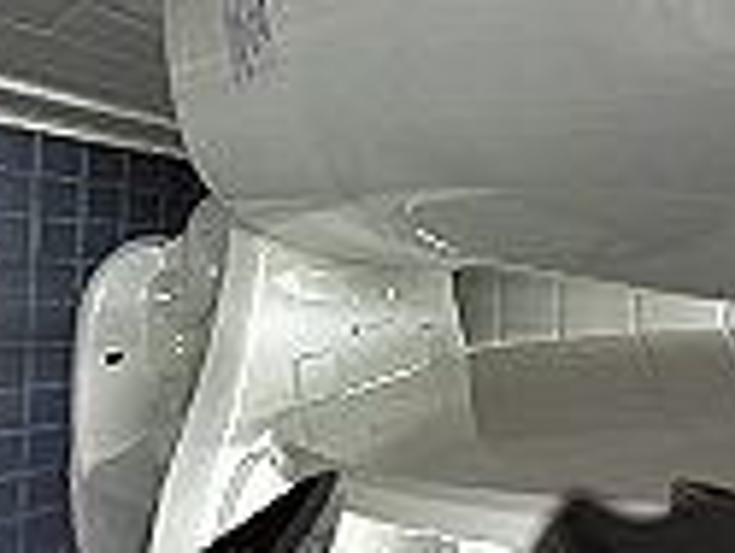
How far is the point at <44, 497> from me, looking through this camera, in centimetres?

Maybe 64.9 centimetres.

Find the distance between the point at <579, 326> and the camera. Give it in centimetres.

Its depth is about 57.6 centimetres.

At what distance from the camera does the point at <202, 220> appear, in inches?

It's 23.7 inches away.

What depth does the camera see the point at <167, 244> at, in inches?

I'd say 28.4 inches.

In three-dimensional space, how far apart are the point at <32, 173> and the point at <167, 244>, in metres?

It comes to 0.168 metres.

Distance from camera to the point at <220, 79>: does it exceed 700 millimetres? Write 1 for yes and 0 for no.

0

